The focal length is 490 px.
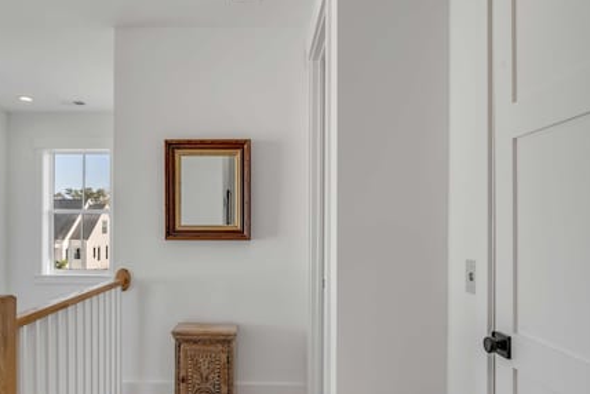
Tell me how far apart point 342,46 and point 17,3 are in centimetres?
203

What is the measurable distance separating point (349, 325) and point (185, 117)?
187 centimetres

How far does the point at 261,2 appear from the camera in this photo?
282 cm

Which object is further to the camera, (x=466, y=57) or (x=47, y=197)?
(x=47, y=197)

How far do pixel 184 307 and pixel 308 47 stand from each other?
1.82 m

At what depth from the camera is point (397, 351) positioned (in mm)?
1822

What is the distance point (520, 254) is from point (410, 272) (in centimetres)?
55

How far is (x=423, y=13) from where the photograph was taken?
190cm

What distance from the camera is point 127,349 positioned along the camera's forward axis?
118 inches

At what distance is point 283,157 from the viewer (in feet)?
10.4

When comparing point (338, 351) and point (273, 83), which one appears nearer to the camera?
point (338, 351)

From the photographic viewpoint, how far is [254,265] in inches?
123

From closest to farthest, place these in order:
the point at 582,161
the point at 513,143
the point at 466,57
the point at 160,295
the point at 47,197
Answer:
the point at 582,161
the point at 513,143
the point at 466,57
the point at 160,295
the point at 47,197

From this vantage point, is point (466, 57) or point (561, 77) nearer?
point (561, 77)

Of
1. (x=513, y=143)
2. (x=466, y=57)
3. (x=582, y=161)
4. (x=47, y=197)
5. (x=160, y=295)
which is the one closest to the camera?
(x=582, y=161)

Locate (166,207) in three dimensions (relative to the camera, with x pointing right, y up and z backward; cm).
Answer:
(-82, -7, -302)

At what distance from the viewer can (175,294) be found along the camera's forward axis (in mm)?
3062

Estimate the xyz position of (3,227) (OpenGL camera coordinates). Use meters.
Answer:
(-3.20, -0.34, -5.08)

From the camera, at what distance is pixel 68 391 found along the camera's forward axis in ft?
6.87

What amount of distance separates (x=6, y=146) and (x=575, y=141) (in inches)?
220

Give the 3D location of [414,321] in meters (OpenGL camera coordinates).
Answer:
(0.44, -0.47, -1.84)

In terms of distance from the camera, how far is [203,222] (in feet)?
10.0

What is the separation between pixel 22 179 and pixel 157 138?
301 centimetres
